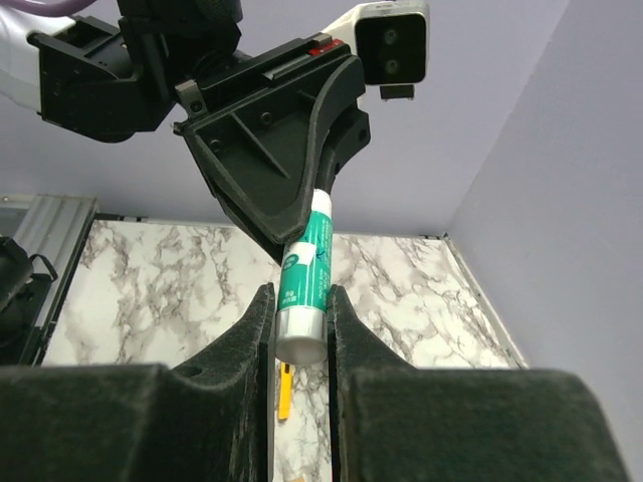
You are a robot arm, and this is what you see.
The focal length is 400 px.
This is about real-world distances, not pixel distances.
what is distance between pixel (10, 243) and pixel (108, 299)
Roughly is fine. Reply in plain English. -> Pixel (108, 299) lies at a distance from pixel (10, 243) of about 17 cm.
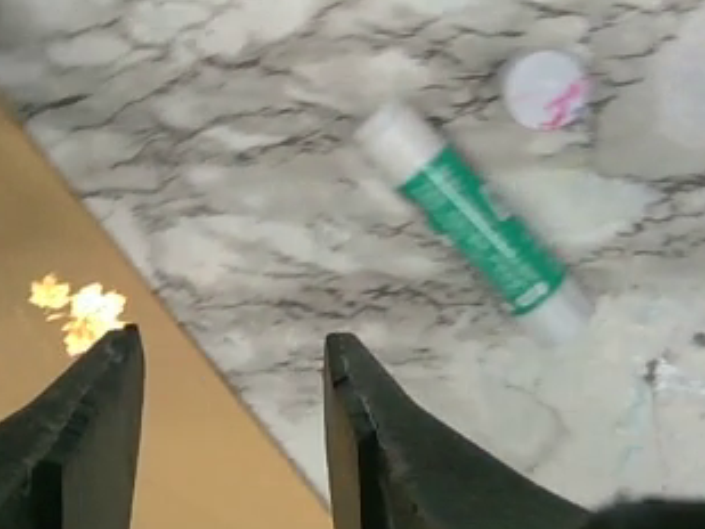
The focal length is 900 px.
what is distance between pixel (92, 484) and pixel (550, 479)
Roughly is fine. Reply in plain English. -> Pixel (550, 479) lies at a distance from pixel (92, 484) of about 19 cm.
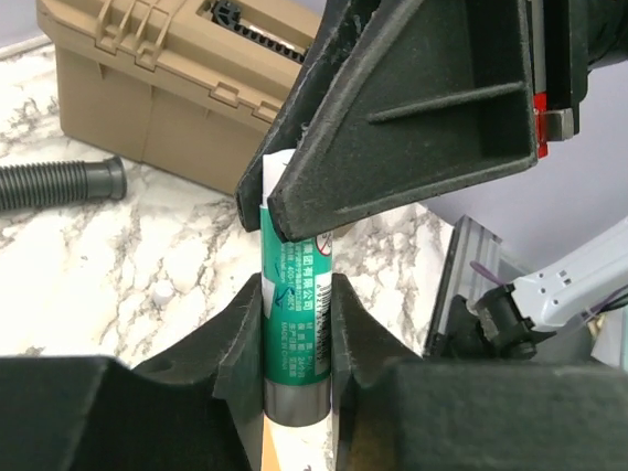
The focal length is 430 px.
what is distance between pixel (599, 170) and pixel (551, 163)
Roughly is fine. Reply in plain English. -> Pixel (551, 163) lies at a distance from pixel (599, 170) of about 7 cm.
